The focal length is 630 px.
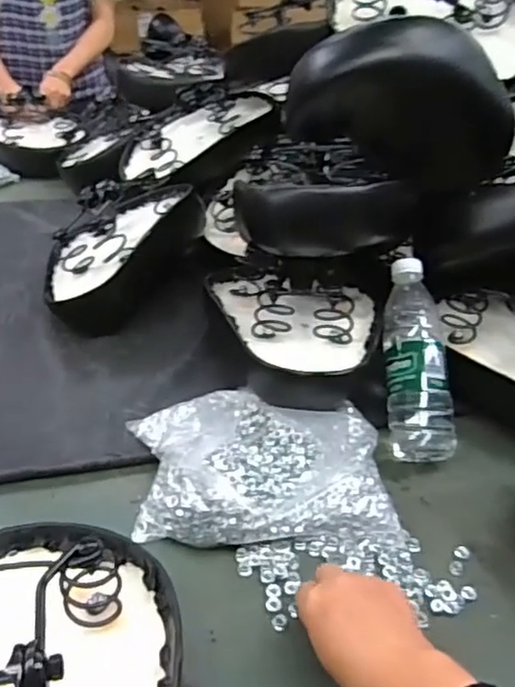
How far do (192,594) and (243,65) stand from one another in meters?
0.850

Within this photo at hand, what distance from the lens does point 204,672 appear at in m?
0.480

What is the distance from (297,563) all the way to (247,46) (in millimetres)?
824

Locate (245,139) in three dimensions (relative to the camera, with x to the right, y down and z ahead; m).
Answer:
(-0.020, -0.318, 0.989)

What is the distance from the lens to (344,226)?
624 millimetres

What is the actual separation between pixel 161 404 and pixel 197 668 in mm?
291

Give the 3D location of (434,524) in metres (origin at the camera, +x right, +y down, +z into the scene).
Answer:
(0.169, 0.174, 0.623)

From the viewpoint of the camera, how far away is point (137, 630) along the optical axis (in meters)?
0.449

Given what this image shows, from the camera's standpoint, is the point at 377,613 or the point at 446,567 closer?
the point at 377,613

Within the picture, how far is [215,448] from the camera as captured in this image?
0.619m

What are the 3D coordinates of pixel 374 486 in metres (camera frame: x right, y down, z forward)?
(0.111, 0.137, 0.615)

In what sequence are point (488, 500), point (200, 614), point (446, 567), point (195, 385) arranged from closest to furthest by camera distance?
point (200, 614) → point (446, 567) → point (488, 500) → point (195, 385)

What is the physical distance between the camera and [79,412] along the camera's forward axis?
676mm

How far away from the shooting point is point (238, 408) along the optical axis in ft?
2.228

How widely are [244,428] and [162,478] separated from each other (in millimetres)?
111

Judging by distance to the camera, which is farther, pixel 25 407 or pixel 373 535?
pixel 25 407

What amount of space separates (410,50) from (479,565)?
0.509 metres

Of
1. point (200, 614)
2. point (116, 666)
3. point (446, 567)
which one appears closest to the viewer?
point (116, 666)

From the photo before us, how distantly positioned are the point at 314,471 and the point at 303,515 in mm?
52

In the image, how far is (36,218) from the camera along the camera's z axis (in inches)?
42.48

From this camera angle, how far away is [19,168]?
4.075 feet

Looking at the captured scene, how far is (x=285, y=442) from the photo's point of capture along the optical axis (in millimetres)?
648

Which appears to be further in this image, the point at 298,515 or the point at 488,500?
the point at 488,500
